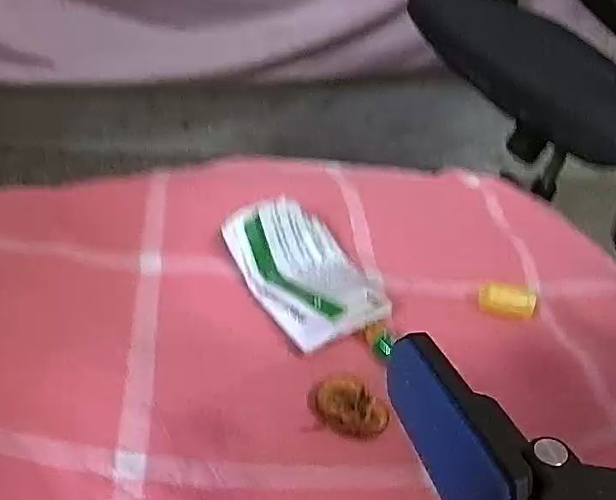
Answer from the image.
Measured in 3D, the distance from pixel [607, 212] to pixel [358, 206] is 144.5 cm.
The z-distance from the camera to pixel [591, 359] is 23.9 cm.
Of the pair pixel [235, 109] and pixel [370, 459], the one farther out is pixel [235, 109].
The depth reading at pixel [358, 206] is 28.7 cm.
